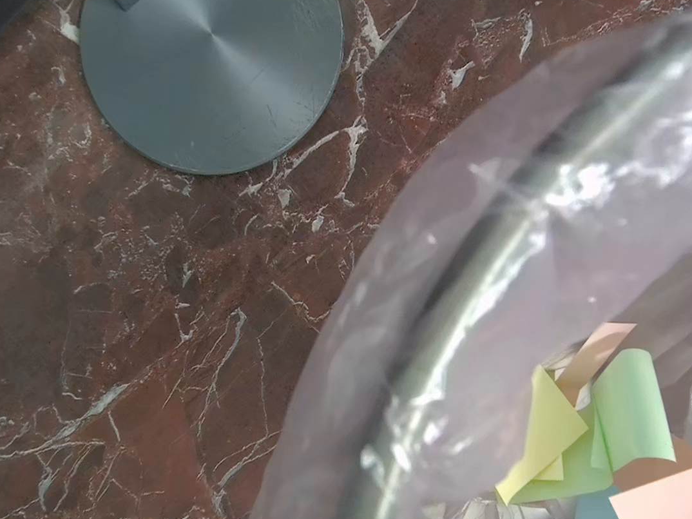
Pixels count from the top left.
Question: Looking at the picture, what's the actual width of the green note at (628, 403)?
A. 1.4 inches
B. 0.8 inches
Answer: A.

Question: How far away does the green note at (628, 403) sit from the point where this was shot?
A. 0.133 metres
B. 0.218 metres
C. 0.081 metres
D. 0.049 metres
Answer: B.

